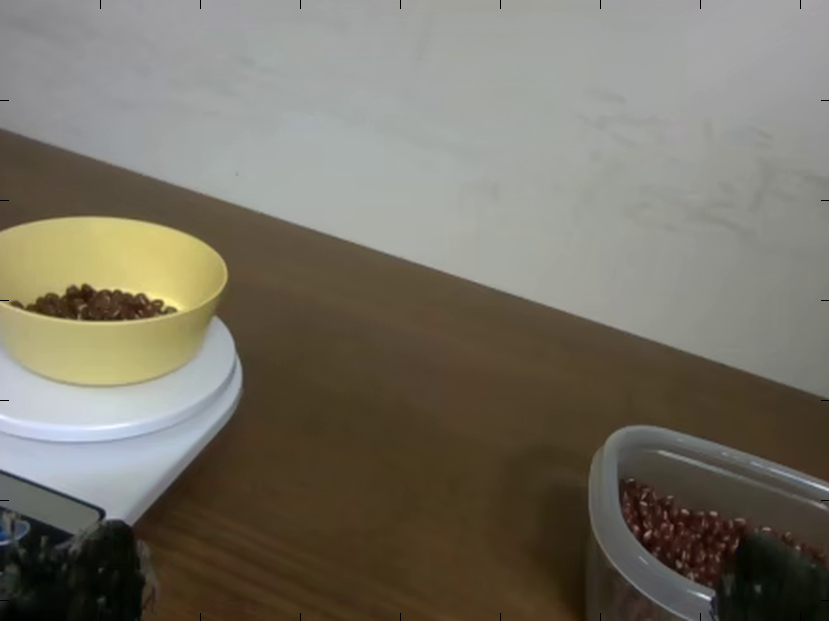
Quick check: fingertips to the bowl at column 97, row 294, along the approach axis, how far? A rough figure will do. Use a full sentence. Moving straight along its axis, the tool tip reaches the level of the bowl at column 97, row 294 after 26 centimetres.
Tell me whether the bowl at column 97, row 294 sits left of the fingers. Yes.
